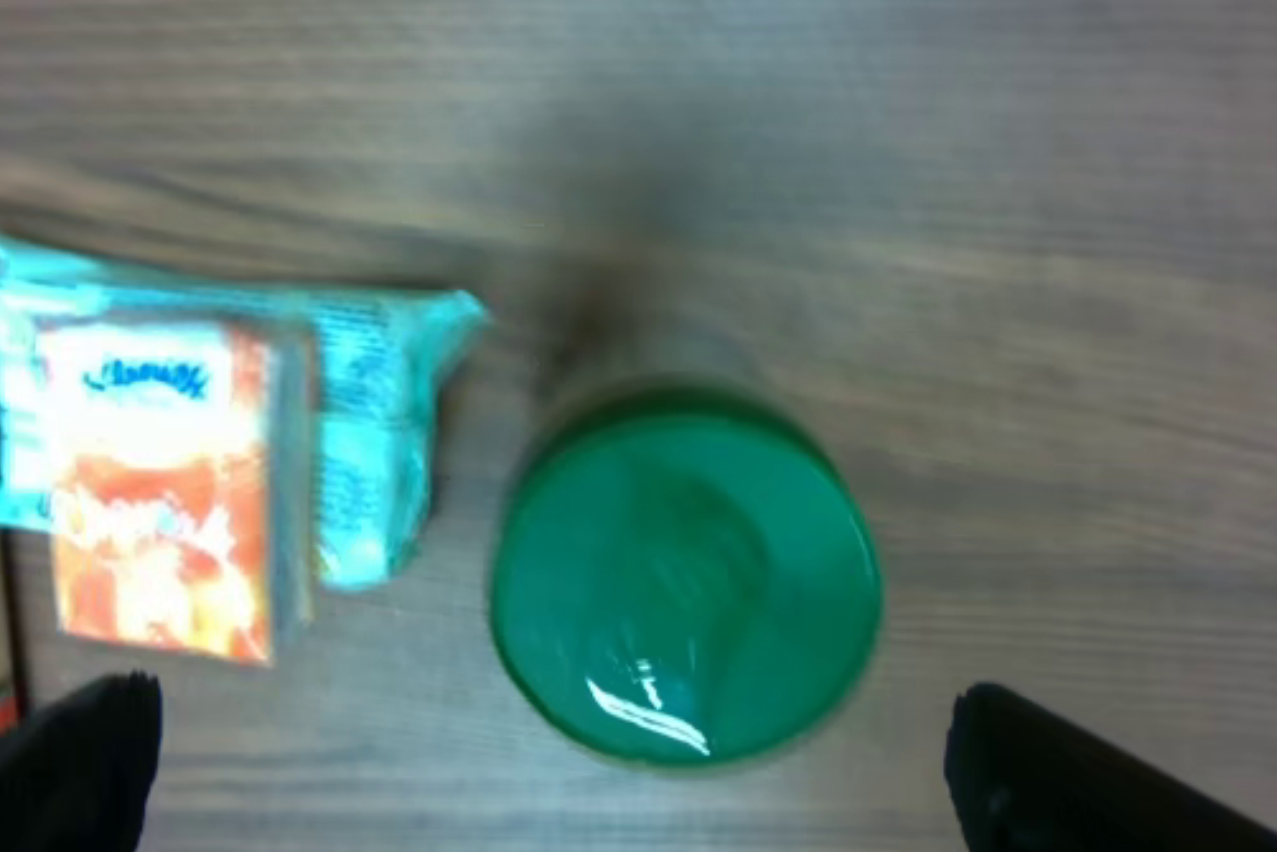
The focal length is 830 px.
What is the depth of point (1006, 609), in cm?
22.1
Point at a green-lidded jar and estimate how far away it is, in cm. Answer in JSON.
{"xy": [685, 578], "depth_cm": 13.2}
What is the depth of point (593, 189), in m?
0.199
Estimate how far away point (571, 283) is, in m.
0.206
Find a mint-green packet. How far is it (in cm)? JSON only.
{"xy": [393, 331], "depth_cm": 18.8}
